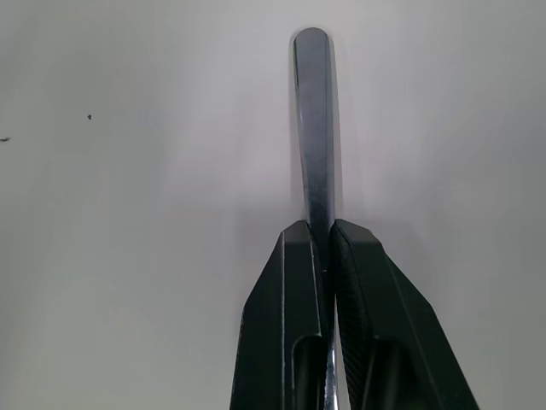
At what distance from the camera does point 417,256 appear in cm? A rough figure will do. 10cm
How far would I have to move to get from point 246,88 to point 430,308 in a straight line in cm? A rough figure will do. 9cm
From the camera, how far is point 430,308 in cm? A rough figure will do. 6cm
distance from camera to point 246,88 in cm? A rough figure will do. 11cm
What distance separates point 403,278 from the camera in cm? A rough figure will do. 7cm
Depth reading at point 419,179 in cm? A rough figure will do. 10cm
